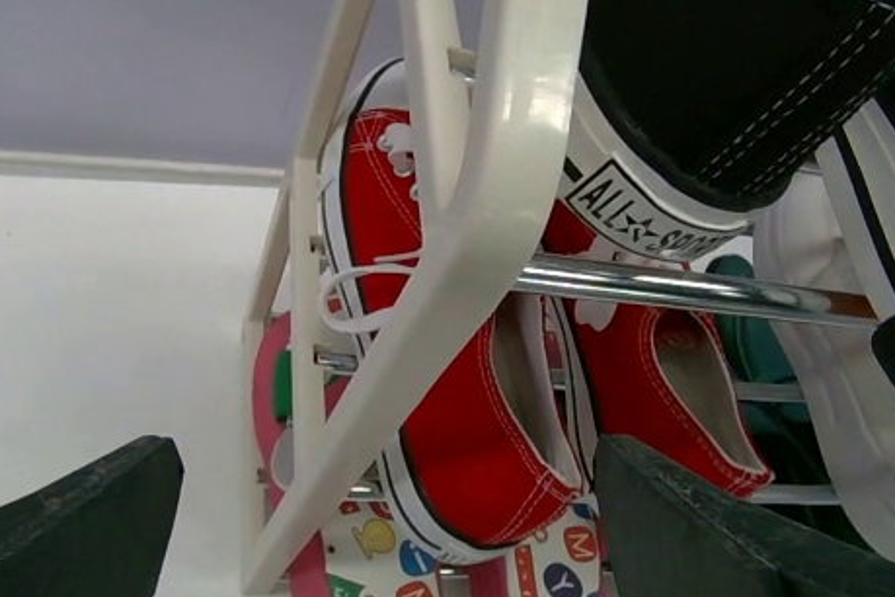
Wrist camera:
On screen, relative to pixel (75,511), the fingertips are higher.
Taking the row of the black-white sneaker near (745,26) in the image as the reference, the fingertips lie below it.
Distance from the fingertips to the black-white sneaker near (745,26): 0.107 meters.
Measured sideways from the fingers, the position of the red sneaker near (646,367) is 0.099 meters to the right.
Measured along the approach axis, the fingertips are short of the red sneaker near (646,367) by 0.111 meters.
